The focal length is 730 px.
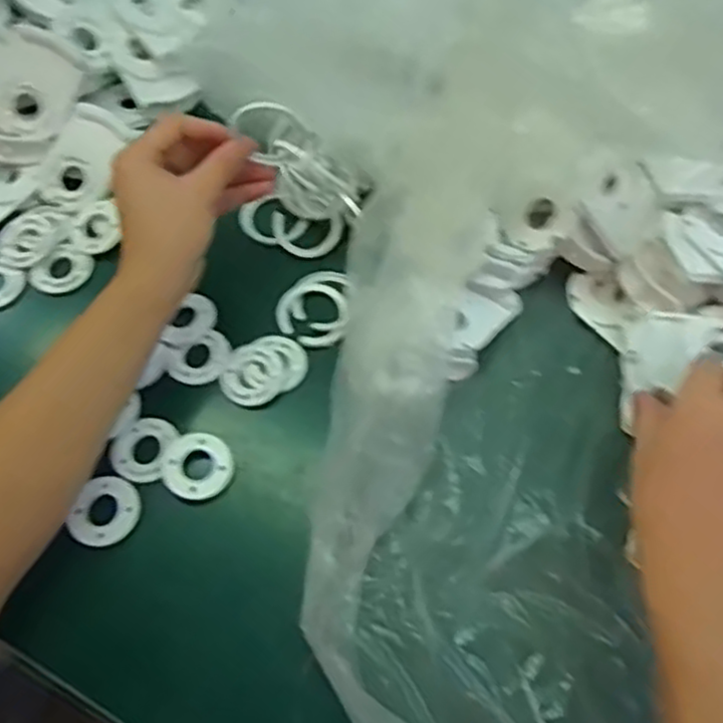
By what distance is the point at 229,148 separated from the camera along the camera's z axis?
0.48 m

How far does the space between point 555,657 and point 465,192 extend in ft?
1.02

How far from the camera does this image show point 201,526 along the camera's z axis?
47.4 centimetres

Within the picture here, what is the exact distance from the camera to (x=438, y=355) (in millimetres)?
483

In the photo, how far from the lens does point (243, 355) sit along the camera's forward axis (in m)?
0.52

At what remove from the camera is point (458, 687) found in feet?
1.35

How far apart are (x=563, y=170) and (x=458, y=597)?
30.9cm

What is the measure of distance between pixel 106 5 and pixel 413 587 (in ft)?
1.73

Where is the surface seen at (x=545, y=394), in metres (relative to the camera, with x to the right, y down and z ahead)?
(0.128, 0.023, 0.509)

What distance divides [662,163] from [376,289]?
239 millimetres

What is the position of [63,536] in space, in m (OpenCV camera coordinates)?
(-0.186, 0.110, 0.458)

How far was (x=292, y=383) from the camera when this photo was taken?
0.52 m

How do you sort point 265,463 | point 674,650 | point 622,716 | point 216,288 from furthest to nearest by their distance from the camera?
point 216,288 > point 265,463 > point 622,716 > point 674,650

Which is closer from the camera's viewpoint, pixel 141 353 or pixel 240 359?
pixel 141 353

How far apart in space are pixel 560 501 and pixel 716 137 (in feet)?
0.95

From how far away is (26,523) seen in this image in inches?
16.50

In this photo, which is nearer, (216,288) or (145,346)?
(145,346)

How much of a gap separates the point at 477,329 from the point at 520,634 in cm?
20.0

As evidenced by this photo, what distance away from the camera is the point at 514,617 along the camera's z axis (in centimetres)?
44.8

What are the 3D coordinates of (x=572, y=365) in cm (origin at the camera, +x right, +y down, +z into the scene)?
(15.1, 0.3, 52.1)

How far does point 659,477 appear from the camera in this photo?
0.41 meters

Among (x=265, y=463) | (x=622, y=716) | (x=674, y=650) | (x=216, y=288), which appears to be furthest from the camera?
(x=216, y=288)

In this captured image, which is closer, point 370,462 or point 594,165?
point 370,462
